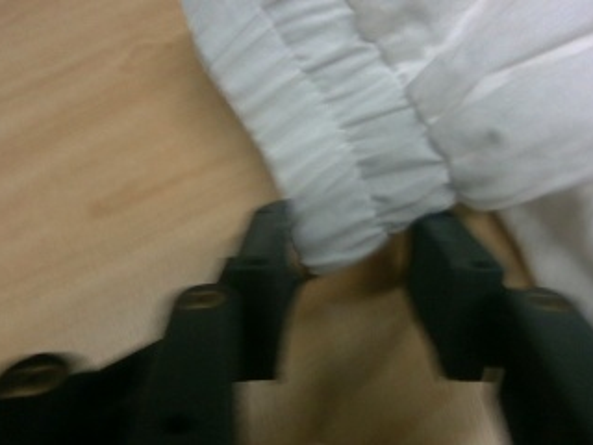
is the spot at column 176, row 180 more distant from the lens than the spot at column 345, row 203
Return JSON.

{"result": true}

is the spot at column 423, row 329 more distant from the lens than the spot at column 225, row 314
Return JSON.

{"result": true}

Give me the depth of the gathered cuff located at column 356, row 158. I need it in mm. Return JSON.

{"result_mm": 102}

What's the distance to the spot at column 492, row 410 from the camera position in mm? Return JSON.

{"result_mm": 96}

